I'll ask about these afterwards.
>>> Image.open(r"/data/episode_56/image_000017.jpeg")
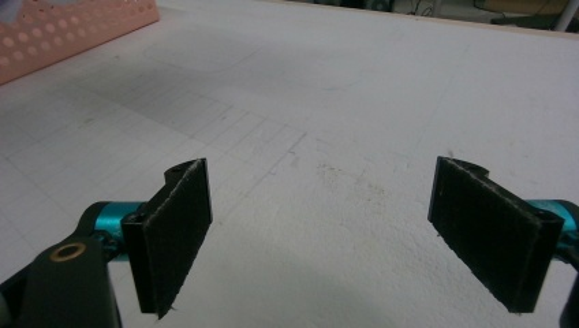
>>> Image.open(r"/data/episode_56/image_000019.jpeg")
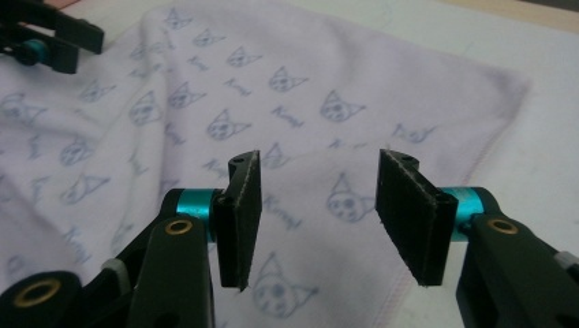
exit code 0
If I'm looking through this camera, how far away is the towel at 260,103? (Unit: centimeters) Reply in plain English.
The towel at 260,103 is at a depth of 22 cm.
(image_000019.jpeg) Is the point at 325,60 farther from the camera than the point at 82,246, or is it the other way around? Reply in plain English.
Between the point at 325,60 and the point at 82,246, the more distant from the lens is the point at 325,60.
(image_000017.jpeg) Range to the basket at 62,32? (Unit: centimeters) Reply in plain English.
The basket at 62,32 has a depth from the camera of 36 cm.
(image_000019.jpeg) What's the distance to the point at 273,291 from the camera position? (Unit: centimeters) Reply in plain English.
The point at 273,291 has a depth from the camera of 14 cm.
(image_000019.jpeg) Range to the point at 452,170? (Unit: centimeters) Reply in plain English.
As far as I can tell, the point at 452,170 is 17 cm from the camera.
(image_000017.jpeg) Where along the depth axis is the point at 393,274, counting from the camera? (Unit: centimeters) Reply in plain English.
In camera coordinates, the point at 393,274 has a depth of 14 cm.
